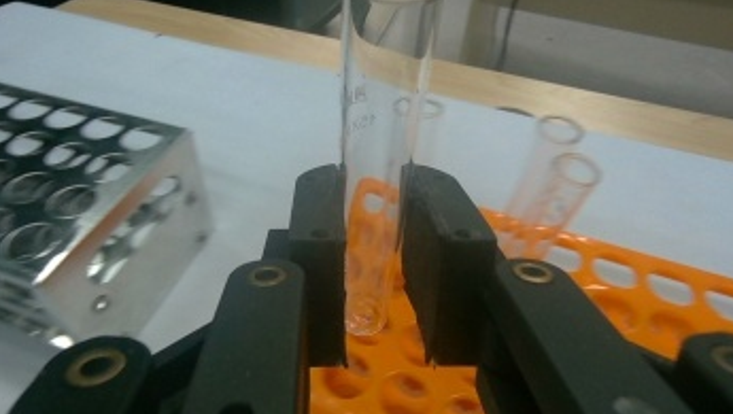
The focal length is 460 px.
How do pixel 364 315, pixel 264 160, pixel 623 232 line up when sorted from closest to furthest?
pixel 364 315 < pixel 623 232 < pixel 264 160

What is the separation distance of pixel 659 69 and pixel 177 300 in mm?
2171

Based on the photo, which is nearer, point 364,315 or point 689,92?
point 364,315

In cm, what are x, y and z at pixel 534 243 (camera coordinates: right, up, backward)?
(7.4, -1.6, -21.0)

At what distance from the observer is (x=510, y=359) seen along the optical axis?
74 millimetres

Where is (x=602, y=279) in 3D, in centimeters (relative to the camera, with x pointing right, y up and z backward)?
(10.2, -3.1, -20.6)

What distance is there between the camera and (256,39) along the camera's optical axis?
0.50 meters

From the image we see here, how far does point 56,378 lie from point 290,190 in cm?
25.3

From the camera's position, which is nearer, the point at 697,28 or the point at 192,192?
the point at 192,192

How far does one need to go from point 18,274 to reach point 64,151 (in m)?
0.07

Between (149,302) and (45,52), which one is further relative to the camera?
(45,52)

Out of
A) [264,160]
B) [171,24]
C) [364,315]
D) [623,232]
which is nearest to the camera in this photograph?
[364,315]

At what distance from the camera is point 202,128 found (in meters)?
0.35

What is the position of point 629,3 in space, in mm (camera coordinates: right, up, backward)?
(705, 548, -1279)

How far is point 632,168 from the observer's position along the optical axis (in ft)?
1.11

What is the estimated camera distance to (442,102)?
38.7 cm

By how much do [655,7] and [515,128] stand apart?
1.20m

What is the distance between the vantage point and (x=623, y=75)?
6.072 ft

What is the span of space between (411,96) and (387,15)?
0.01 metres

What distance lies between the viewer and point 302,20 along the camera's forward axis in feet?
5.54

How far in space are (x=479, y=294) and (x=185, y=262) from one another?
0.686 feet

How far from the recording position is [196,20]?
527 mm

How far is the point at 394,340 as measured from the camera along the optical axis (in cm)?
17.8
